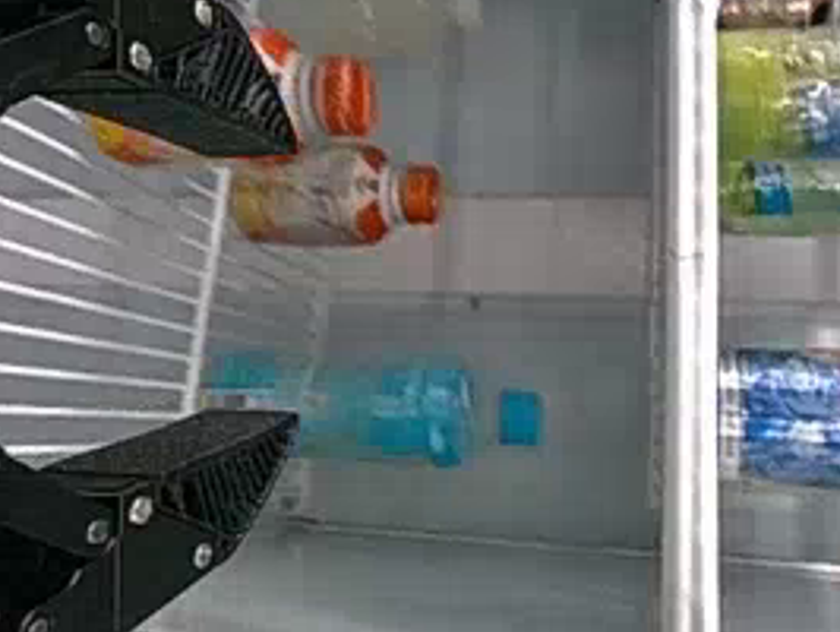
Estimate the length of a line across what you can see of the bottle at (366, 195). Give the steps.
Actual size ≈ 13.2 cm
Opposite edges: (232, 195), (440, 195)
Size in pixels = 440 - 232 = 208 px
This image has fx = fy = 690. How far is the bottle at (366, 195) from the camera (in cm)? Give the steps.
Depth = focal length × actual size / size in pixels = 690 × 13.2 / 208 = 43.8 cm
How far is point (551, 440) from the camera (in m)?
0.541
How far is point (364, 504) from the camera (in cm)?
54.7
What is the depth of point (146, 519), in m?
0.123
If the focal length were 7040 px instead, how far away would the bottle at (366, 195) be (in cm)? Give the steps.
Depth = focal length × actual size / size in pixels = 7040 × 13.2 / 208 = 446.8 cm
